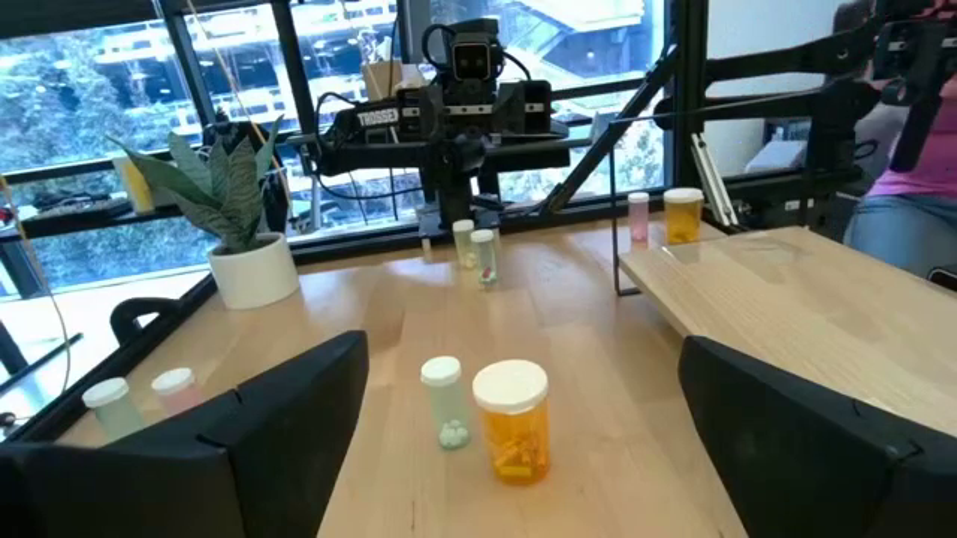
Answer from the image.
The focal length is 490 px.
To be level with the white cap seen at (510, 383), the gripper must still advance 0.159 m.
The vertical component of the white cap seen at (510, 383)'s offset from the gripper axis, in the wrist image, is 0.108 m down.
